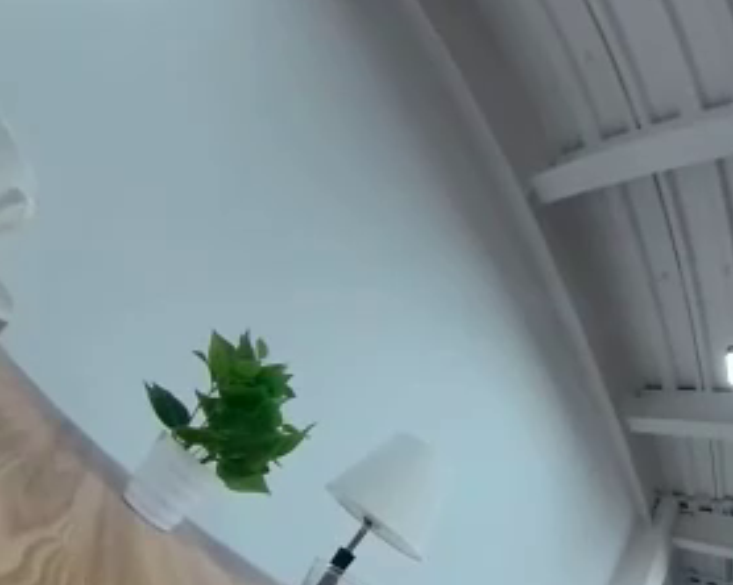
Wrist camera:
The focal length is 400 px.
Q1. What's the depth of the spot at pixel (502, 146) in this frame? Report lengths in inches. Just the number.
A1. 72.2

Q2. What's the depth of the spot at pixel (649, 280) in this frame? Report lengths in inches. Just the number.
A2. 76.8

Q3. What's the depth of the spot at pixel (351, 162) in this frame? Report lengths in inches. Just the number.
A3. 61.1

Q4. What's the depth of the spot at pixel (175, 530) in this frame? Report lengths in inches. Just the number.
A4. 19.0

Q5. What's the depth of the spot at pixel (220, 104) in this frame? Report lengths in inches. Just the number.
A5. 53.2

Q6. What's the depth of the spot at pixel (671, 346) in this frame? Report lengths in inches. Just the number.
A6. 79.6

